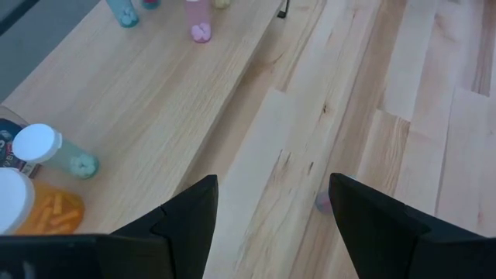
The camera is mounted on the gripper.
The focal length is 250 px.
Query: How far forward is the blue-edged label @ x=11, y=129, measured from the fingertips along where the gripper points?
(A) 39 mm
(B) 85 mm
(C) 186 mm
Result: (B)
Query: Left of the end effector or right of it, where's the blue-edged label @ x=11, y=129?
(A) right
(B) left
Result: (B)
